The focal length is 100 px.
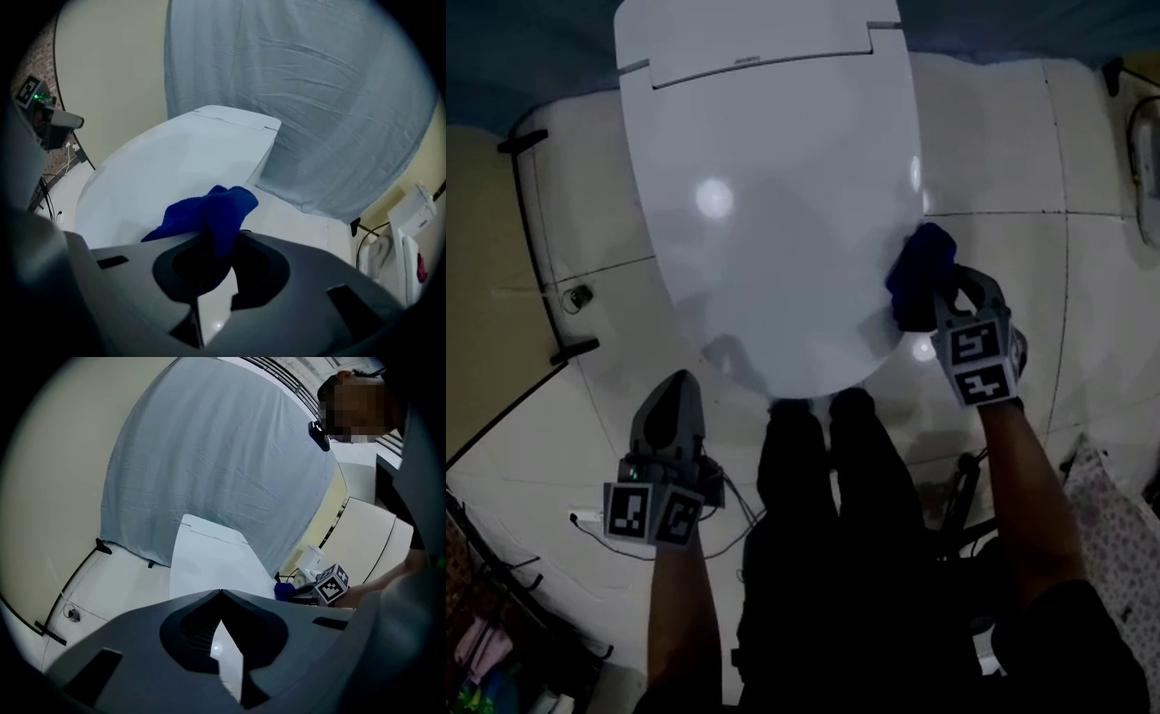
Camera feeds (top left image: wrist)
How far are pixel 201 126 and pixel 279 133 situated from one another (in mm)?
414

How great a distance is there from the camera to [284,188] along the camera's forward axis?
66.7 cm

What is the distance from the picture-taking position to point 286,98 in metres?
0.38

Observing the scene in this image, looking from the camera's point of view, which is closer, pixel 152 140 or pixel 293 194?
pixel 152 140

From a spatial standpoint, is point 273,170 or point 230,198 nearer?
point 230,198

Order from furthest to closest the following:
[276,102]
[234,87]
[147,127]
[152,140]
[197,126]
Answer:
[147,127] > [234,87] > [276,102] > [197,126] > [152,140]

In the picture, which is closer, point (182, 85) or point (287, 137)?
point (287, 137)

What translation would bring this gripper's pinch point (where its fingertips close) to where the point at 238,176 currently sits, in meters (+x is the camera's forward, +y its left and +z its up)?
(0.064, -0.030, 0.054)

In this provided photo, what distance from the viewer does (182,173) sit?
0.555 feet

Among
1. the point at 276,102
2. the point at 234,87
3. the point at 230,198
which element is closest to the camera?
the point at 230,198

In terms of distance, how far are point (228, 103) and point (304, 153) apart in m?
0.52

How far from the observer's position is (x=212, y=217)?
0.09 m

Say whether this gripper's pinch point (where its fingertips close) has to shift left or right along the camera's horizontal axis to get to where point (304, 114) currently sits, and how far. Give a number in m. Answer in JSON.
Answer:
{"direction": "right", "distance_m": 0.379}

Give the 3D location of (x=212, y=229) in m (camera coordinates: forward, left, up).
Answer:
(0.086, 0.010, -0.047)

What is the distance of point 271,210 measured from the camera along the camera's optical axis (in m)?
0.67

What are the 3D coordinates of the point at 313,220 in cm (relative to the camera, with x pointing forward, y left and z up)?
(60.0, -66.1, -32.3)

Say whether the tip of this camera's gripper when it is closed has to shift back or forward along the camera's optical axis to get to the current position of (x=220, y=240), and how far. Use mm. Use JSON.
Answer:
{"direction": "back", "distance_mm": 20}

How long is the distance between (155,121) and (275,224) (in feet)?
4.30

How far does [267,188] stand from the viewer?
2.408ft

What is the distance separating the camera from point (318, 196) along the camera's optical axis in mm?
537

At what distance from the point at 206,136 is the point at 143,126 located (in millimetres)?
885

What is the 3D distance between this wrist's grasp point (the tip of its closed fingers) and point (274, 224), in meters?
0.66

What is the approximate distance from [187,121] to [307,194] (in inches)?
30.88

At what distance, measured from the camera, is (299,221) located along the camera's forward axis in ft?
1.99

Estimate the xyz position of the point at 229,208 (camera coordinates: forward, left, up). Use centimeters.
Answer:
(9.3, -0.6, -2.9)

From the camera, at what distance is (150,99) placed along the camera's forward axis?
0.69 m

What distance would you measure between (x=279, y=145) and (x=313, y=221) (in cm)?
61.1
